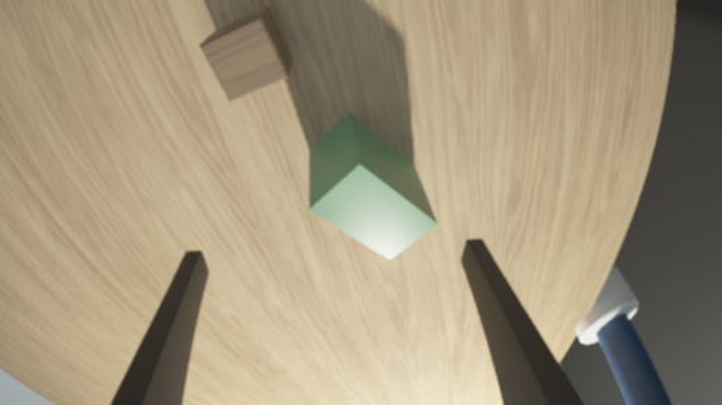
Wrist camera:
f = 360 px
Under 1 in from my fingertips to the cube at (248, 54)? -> Nope
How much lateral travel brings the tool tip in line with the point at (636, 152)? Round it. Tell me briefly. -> Roughly 9 in right for the point at (636, 152).
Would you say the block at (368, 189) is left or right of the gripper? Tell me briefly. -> From what I can see, right.
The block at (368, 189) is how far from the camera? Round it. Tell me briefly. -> 5 in or so.
